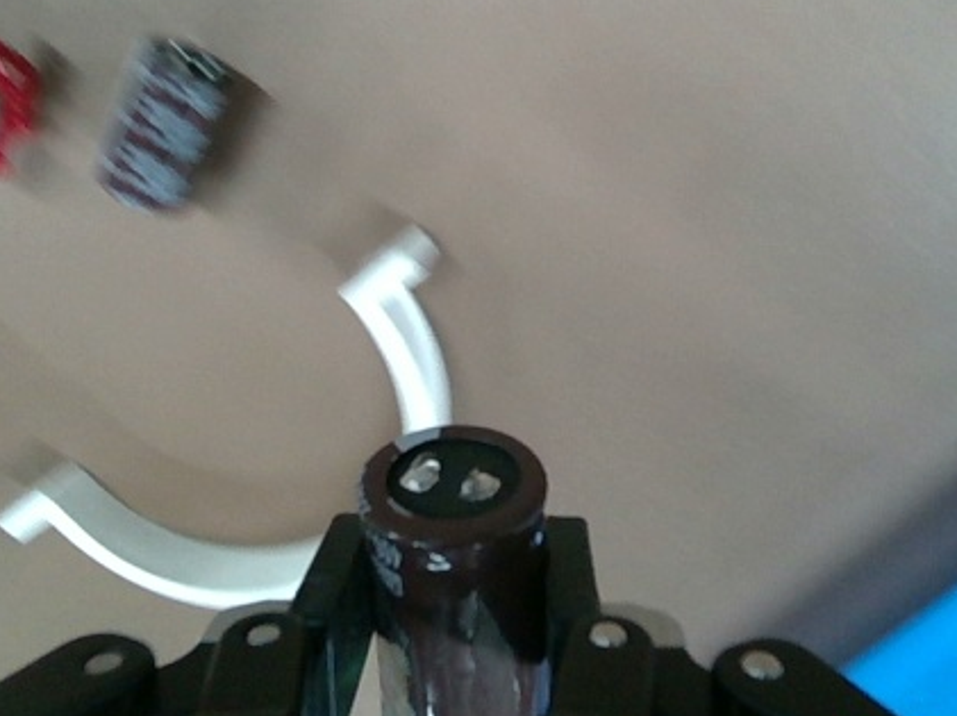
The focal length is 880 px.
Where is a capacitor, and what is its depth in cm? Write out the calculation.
Pixel: (178, 85)
Opposite edges: (130, 202), (194, 47)
Size in pixels = sqrt((194 - 130)^2 + (202 - 47)^2) = 168 px
Real size ≈ 5.1 cm
Depth = focal length * real size / size in pixels = 880 * 5.1 / 168 = 26.7 cm
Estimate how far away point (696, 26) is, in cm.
25.7
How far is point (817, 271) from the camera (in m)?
0.28
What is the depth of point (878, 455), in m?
0.30
